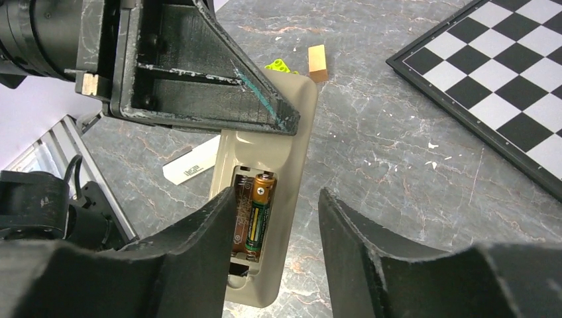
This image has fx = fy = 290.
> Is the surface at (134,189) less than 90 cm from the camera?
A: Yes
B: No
A: Yes
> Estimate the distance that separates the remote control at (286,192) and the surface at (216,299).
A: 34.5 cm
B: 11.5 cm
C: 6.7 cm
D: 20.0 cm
C: 6.7 cm
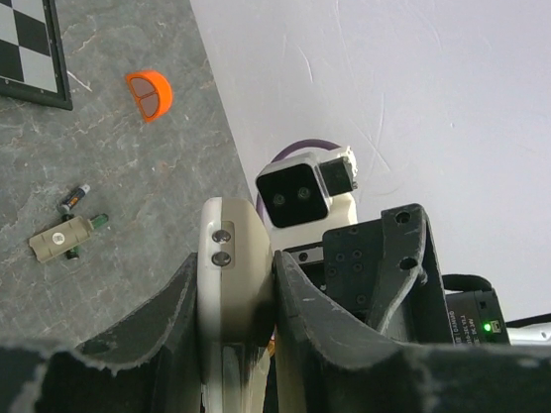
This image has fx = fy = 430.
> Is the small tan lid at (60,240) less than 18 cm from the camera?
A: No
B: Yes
A: No
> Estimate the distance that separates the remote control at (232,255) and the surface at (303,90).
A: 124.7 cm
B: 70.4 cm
B: 70.4 cm
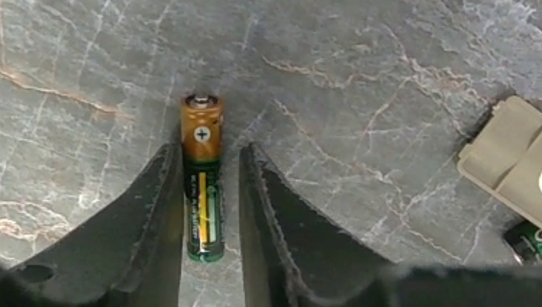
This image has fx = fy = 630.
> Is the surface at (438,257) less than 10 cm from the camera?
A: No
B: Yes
A: No
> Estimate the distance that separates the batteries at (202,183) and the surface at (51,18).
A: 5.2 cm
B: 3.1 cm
A: 5.2 cm
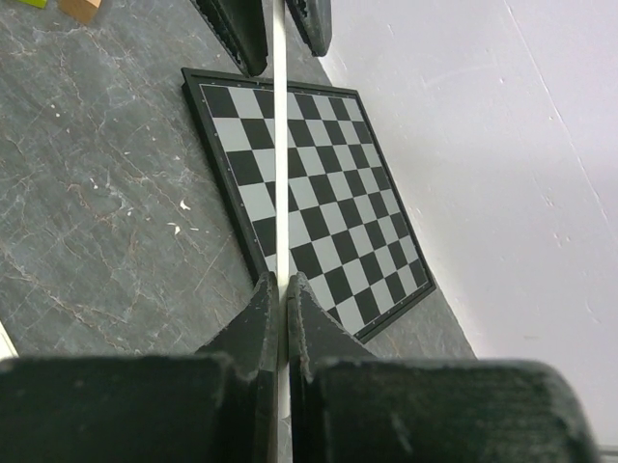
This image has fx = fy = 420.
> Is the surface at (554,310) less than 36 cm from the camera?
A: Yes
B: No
B: No
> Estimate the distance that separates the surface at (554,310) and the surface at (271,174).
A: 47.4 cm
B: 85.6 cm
A: 47.4 cm
